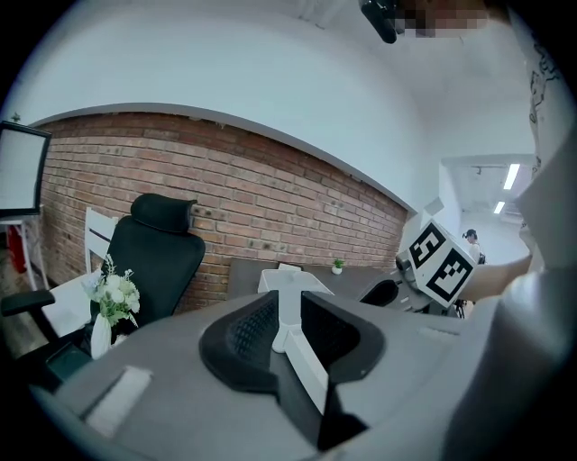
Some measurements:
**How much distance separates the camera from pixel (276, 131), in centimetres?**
About 55.7 cm.

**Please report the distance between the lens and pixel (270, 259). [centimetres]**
About 77.3 cm.

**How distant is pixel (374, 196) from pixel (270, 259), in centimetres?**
About 98.4 cm.

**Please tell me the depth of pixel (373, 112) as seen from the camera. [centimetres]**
About 73.0 cm.

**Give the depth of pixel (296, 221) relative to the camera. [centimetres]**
About 79.9 cm.

